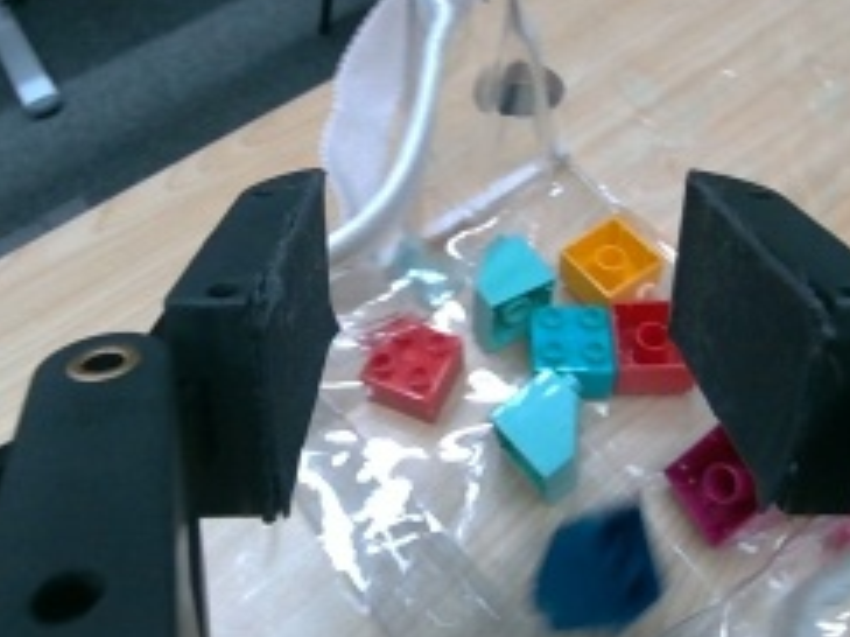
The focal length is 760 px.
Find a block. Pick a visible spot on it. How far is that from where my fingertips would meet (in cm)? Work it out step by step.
Where the fingertips would meet: at (491, 226), depth ~ 10.8 cm
Block: at (610, 260), depth ~ 32.7 cm
Ahead = object depth - fingertip depth = 32.7 - 10.8 = 21.9 cm
Right of the fingertips ~ 6.1 cm
Down from the fingertips ~ 0.5 cm
Straight-line distance = sqrt(ahead**2 + right**2 + down**2) = sqrt(21.9**2 + 6.1**2 + 0.5**2) = 22.7 cm
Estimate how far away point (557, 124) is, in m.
0.408
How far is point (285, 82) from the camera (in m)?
1.517
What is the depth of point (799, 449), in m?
0.080
